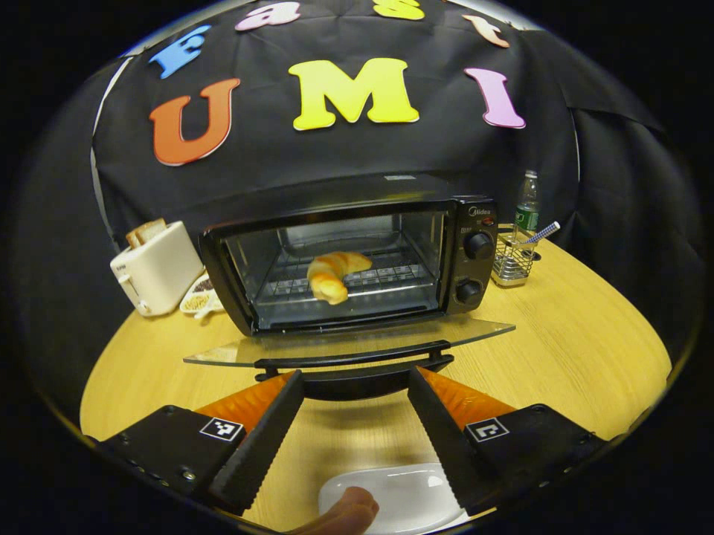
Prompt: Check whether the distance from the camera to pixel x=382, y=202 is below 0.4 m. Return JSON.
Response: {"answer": true}

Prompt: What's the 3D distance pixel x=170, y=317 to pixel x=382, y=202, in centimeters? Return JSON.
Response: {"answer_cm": 46.0}

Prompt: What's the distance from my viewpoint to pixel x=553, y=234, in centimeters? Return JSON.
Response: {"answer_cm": 67.3}

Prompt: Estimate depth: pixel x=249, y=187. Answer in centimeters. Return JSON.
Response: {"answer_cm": 54.3}

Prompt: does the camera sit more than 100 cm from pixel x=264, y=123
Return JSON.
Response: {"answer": false}

